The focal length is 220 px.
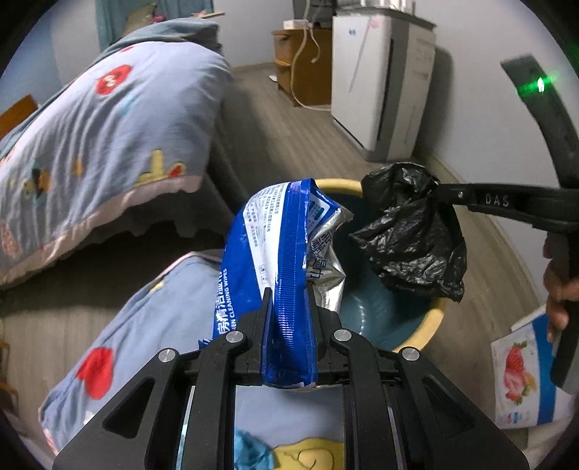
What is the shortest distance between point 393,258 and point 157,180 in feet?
0.889

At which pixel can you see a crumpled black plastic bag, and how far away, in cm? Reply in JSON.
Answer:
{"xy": [412, 235], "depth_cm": 18.4}

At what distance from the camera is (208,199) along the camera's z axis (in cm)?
41.3

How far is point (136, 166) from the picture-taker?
8.77 inches

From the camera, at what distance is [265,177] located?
748 millimetres

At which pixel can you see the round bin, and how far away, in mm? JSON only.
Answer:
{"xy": [424, 325], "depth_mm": 187}

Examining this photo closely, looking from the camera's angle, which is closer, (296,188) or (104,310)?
(296,188)

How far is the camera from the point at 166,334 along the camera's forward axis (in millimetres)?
215

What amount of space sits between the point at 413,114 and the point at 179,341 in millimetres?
915

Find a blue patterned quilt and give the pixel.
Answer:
[90,137]

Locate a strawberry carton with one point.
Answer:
[517, 371]

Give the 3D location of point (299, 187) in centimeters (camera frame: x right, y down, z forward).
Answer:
(0.6, -3.5, 14.7)

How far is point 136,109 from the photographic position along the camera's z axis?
0.202m

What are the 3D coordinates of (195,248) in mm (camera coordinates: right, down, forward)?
(-261, 28, 578)

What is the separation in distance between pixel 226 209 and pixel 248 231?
33.1cm

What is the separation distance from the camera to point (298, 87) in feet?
3.436

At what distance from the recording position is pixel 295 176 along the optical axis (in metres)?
0.743

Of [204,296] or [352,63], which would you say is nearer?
[204,296]

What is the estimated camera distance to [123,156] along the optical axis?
22.0 cm

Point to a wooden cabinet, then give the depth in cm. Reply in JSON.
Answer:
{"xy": [308, 61], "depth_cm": 90.8}

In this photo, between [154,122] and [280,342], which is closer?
[280,342]

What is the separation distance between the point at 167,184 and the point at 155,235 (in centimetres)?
47.2
